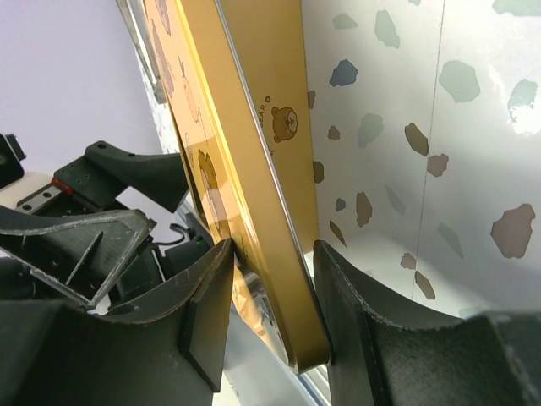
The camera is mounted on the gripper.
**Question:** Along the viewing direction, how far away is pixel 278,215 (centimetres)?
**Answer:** Maybe 10.3 cm.

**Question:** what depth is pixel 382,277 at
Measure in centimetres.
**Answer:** Estimated at 17.5 cm.

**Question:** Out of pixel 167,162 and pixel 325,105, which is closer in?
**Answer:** That's pixel 325,105.

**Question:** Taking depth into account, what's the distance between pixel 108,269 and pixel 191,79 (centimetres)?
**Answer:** About 17.1 cm apart.

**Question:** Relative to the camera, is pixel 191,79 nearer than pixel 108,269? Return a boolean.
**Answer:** true

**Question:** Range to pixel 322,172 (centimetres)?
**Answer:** About 19.2 cm from the camera.

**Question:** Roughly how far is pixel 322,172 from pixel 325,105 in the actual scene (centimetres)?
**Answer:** Close to 3.9 cm.

